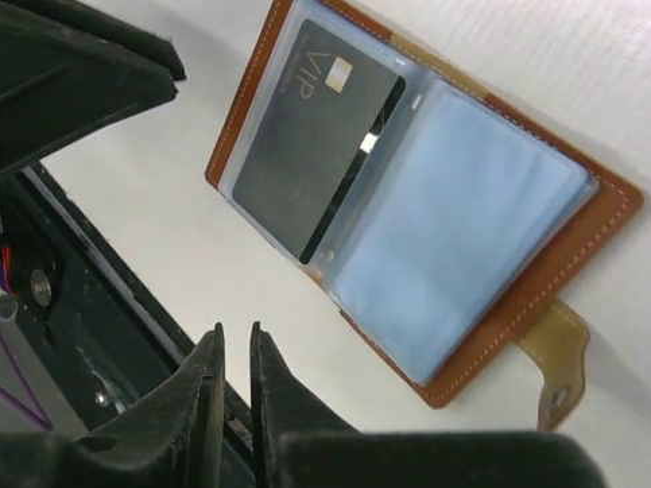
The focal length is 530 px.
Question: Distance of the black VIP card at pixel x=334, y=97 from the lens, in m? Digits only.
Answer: 0.205

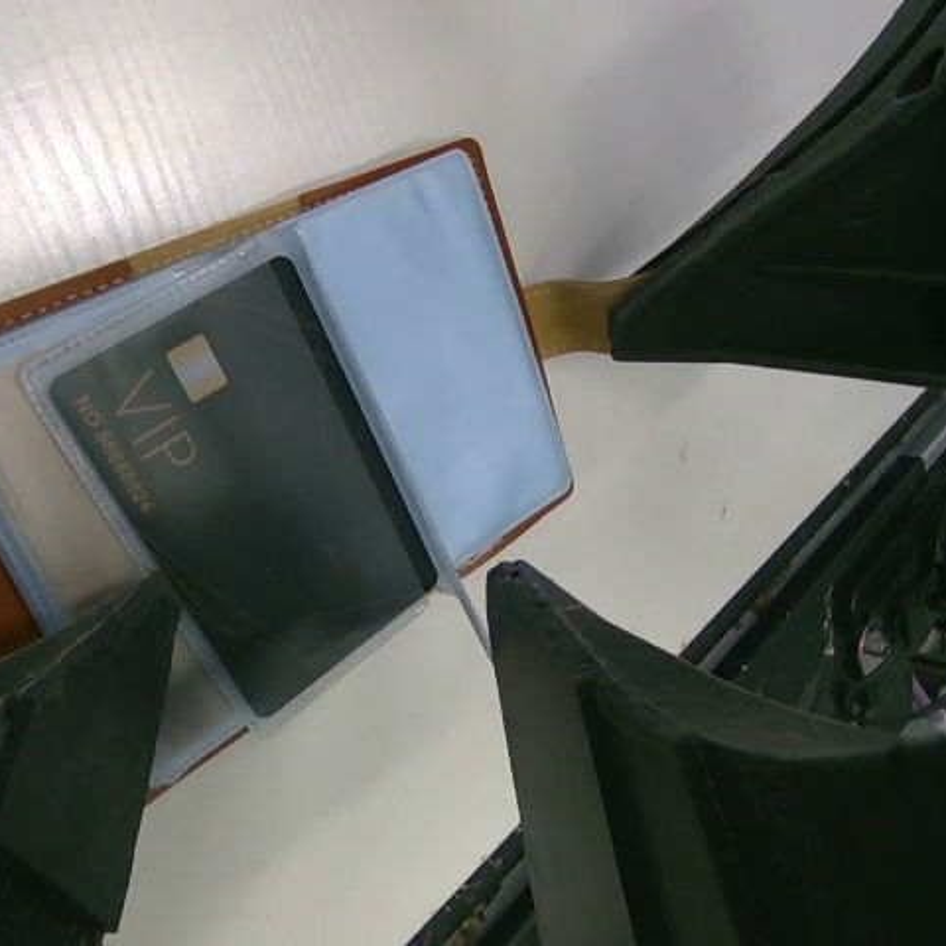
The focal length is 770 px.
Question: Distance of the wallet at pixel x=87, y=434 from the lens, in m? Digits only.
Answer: 0.140

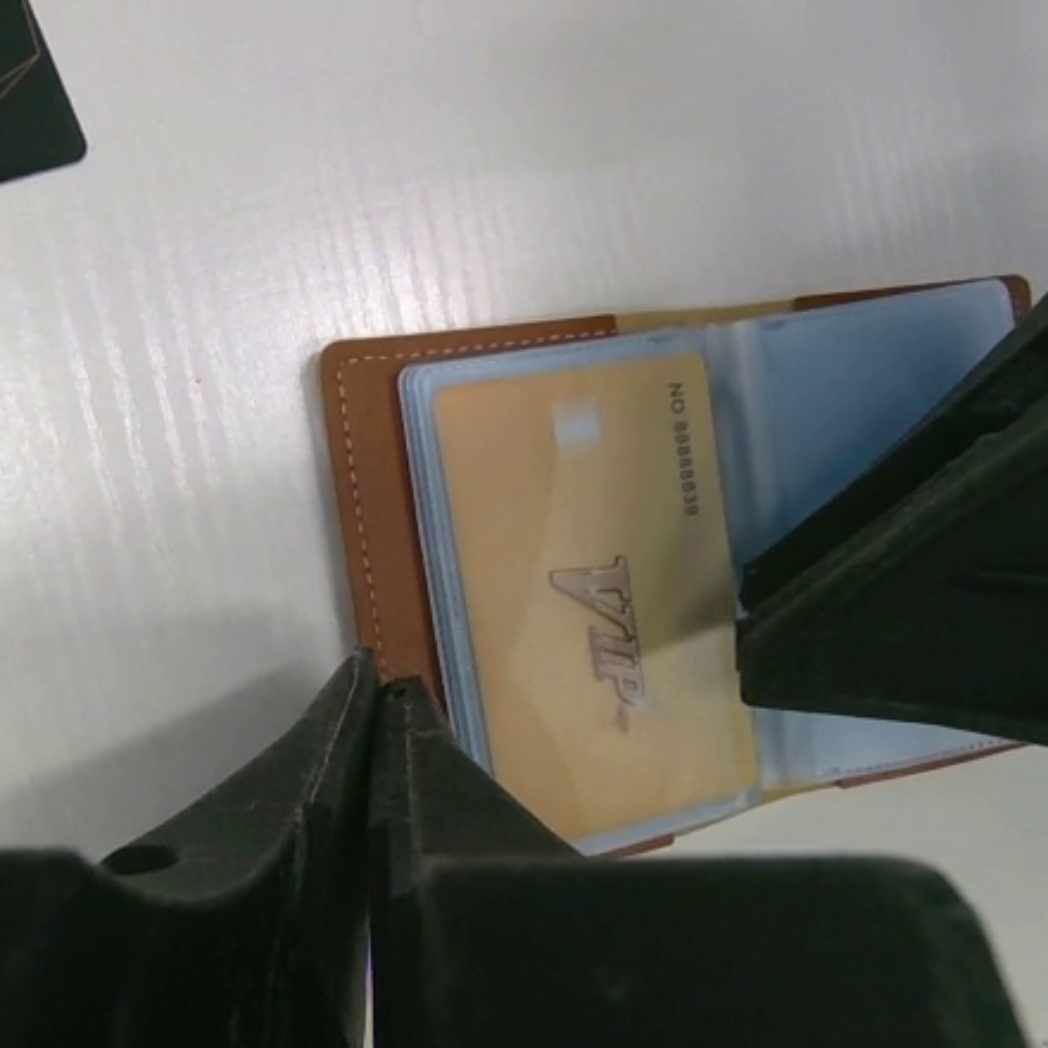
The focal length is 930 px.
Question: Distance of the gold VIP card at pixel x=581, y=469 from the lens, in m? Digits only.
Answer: 0.169

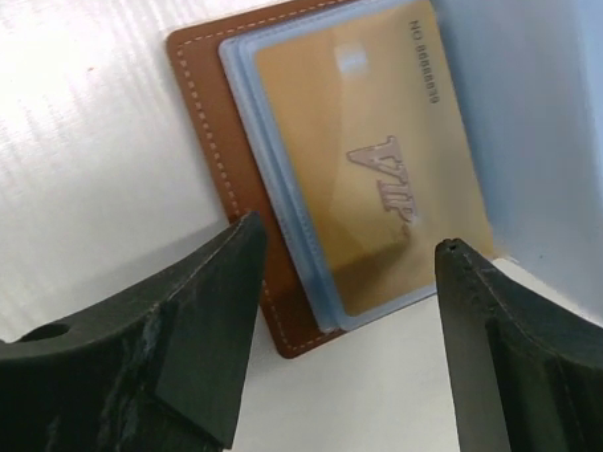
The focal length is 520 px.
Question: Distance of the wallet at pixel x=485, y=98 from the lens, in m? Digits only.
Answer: 0.166

